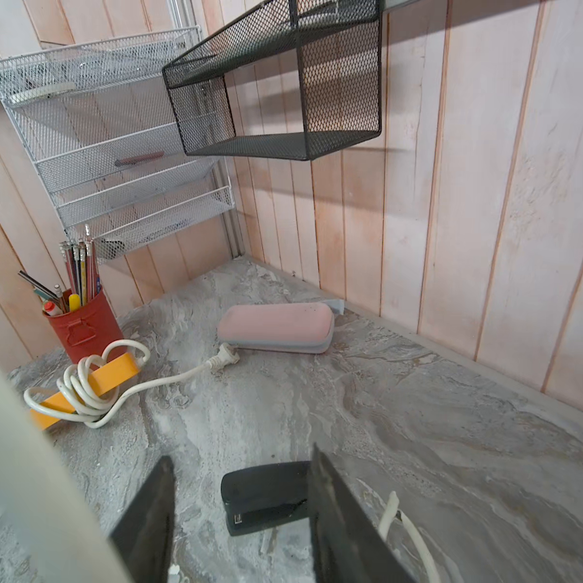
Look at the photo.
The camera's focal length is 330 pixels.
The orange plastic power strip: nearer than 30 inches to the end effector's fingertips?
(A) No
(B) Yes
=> B
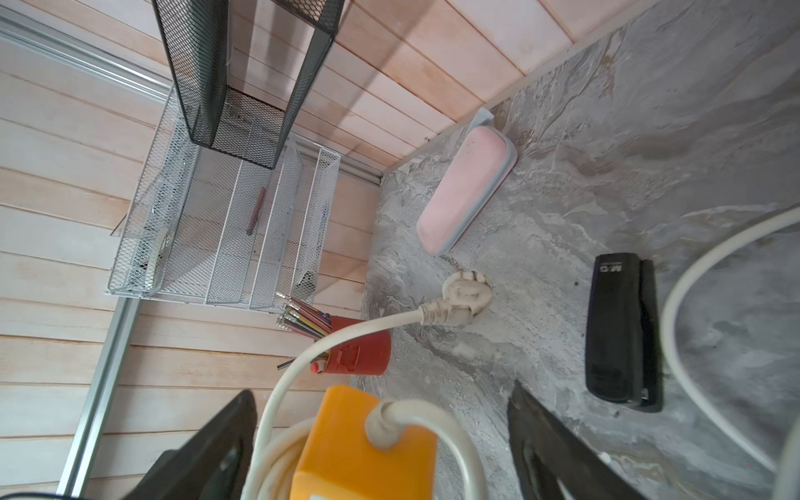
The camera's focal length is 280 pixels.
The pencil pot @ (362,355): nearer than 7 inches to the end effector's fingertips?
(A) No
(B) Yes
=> A
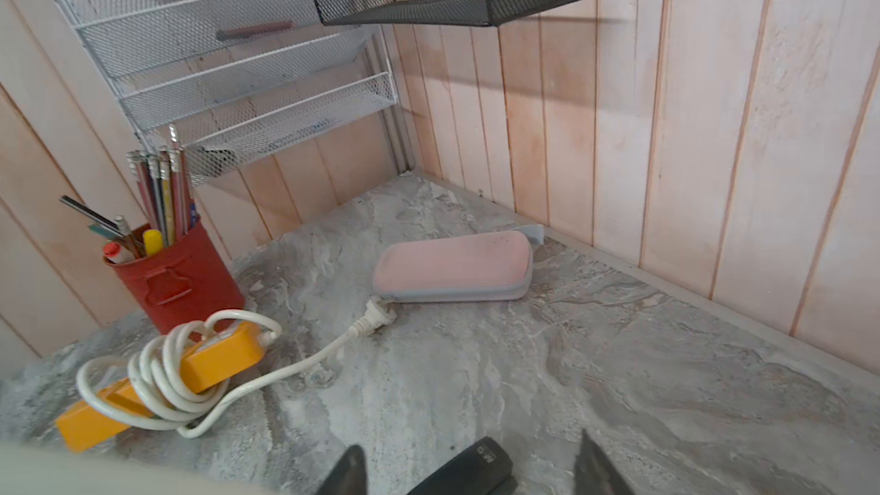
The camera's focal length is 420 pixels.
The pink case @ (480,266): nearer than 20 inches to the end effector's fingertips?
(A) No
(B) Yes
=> B
